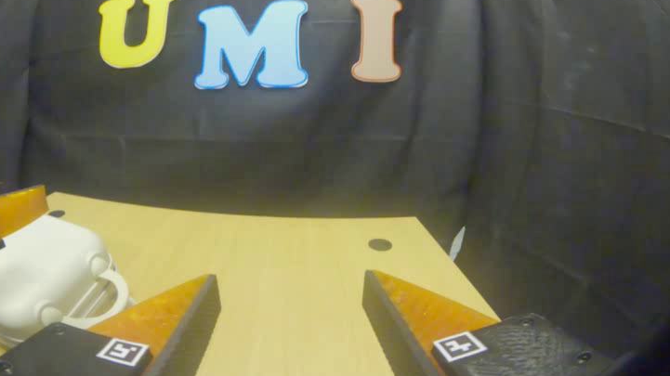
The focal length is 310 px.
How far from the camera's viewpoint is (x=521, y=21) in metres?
0.608

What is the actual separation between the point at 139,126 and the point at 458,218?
3.328ft

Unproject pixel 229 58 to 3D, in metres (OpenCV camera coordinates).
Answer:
(-0.266, -0.384, 0.700)

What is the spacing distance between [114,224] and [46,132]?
52.2cm

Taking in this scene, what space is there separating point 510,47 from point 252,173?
0.838 meters

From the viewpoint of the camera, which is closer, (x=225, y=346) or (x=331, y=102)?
(x=225, y=346)

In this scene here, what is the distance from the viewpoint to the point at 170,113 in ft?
2.377

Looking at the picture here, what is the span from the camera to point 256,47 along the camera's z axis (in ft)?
2.295

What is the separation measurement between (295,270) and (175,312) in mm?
472

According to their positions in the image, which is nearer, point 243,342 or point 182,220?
point 243,342

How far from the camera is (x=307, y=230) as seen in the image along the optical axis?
28.20 inches

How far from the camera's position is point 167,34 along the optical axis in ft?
2.132

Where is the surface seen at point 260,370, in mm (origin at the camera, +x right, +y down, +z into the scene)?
(-82, 270, 319)

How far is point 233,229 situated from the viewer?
0.672 m

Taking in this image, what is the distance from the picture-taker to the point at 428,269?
594 mm

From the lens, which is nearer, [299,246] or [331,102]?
[299,246]

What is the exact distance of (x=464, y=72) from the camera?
2.532ft
